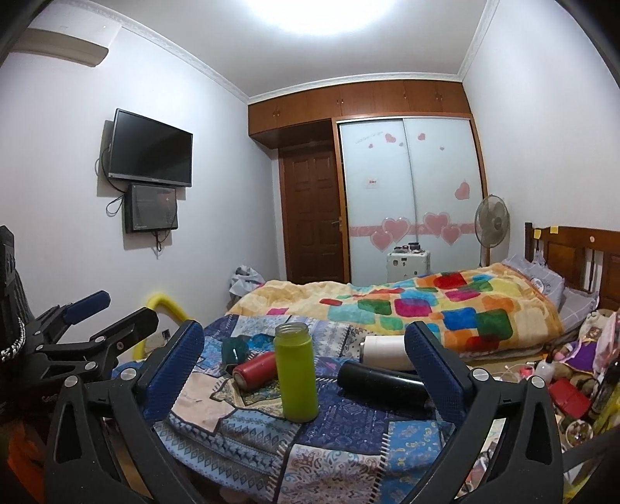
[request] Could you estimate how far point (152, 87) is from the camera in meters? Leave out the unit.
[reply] 1.14
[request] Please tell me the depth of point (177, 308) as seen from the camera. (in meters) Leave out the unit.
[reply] 1.48
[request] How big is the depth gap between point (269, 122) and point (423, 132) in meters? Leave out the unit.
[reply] 0.47
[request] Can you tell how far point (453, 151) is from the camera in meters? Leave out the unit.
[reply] 1.90
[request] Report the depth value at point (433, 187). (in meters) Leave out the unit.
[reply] 2.03
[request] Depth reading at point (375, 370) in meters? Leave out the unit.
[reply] 0.40
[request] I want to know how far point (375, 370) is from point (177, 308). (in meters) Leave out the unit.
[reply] 1.48
